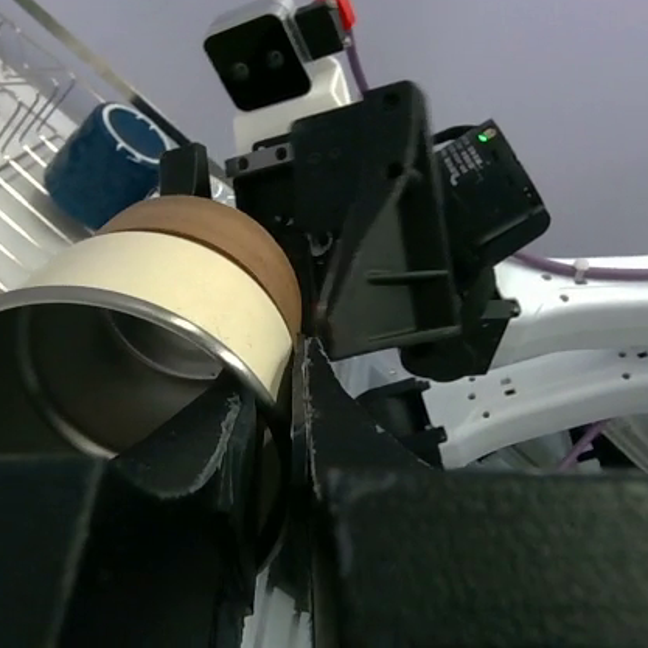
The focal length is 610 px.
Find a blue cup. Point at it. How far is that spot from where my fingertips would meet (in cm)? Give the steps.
Where the fingertips would meet: at (277, 380), depth: about 14.8 cm
Blue cup: at (106, 167), depth: about 51.3 cm
Ahead = object depth - fingertip depth = 51.3 - 14.8 = 36.5 cm
Right of the fingertips: about -16.6 cm
Down from the fingertips: about -12.0 cm
Distance = sqrt(ahead^2 + right^2 + down^2) = sqrt(36.5^2 + (-16.6)^2 + (-12.0)^2) = 41.9 cm
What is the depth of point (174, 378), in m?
0.190
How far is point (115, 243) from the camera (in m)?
0.133
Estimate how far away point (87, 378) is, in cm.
17.3
